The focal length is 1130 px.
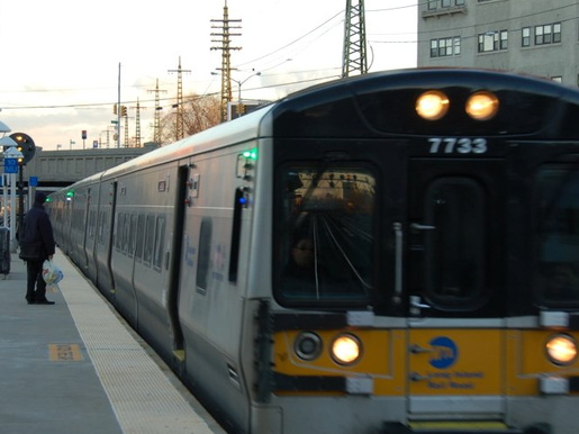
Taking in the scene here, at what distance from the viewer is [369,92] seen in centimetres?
657

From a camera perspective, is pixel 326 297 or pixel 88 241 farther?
pixel 88 241

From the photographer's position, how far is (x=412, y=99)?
6.60 m

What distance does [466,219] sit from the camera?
260 inches

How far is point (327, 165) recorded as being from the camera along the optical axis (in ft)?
21.5

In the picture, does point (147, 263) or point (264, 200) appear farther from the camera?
point (147, 263)

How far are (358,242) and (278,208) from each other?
0.50 m

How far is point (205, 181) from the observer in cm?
895

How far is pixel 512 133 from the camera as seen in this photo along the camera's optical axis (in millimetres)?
6635

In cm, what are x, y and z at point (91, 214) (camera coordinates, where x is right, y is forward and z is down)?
(-429, 2451, -6)

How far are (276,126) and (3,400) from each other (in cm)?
404

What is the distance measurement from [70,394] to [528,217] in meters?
4.59

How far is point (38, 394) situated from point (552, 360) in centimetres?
477

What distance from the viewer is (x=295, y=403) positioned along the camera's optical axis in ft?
20.8

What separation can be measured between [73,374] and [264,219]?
4699 mm

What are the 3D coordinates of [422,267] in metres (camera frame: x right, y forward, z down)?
(0.76, 6.54, 0.29)

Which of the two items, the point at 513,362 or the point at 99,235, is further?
the point at 99,235

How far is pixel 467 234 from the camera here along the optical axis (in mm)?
6602

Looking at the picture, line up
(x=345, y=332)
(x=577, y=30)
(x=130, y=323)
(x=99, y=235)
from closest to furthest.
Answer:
1. (x=345, y=332)
2. (x=130, y=323)
3. (x=99, y=235)
4. (x=577, y=30)

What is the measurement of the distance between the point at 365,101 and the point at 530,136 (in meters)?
0.98

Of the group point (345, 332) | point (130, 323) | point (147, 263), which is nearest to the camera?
point (345, 332)

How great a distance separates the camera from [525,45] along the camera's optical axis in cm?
6222

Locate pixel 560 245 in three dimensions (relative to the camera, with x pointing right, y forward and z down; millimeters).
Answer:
(1585, 6677, 168)
